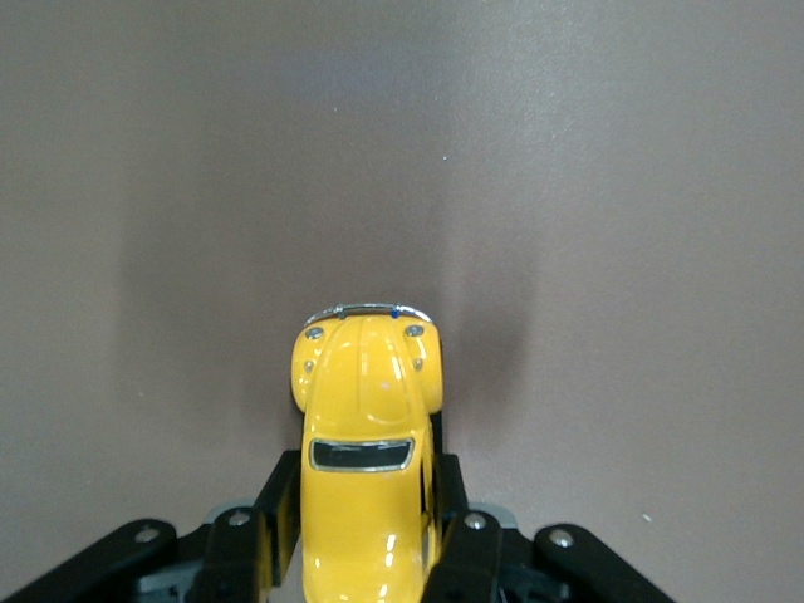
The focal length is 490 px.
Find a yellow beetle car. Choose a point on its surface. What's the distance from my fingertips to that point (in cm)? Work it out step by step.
Where the fingertips would meet: pixel (373, 480), depth ≈ 16.4 cm
Yellow beetle car: pixel (367, 358), depth ≈ 13.8 cm
Forward = object depth - fingertip depth = 13.8 - 16.4 = -2.6 cm
Right of the fingertips ≈ 0.0 cm
Down from the fingertips ≈ -4.4 cm
Straight-line distance = √(forward² + right² + down²) = √((-2.6)² + 0.0² + (-4.4)²) = 5.1 cm
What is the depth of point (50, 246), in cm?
16.6
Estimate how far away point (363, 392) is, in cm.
13.5
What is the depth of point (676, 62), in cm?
16.2
